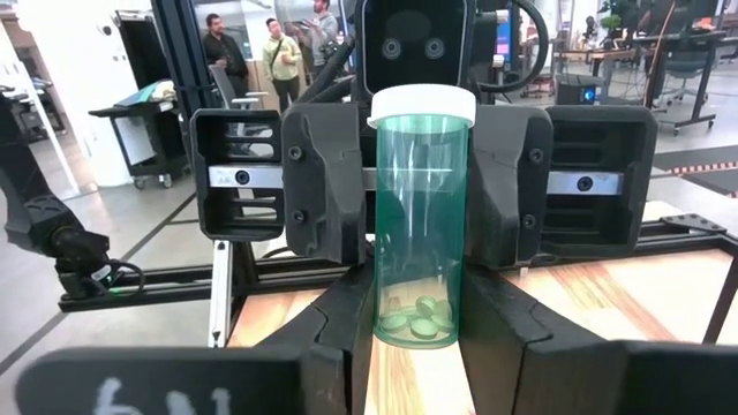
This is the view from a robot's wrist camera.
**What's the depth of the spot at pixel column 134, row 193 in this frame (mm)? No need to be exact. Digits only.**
3750

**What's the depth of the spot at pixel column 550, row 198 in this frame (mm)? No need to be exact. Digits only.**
161

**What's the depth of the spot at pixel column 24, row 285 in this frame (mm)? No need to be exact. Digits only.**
2298

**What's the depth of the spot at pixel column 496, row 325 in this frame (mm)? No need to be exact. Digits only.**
73

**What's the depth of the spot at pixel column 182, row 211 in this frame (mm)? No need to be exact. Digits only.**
3207

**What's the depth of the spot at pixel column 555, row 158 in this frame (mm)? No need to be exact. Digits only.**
155

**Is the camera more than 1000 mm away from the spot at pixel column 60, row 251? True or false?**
false

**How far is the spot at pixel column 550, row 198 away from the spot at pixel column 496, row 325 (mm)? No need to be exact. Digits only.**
106

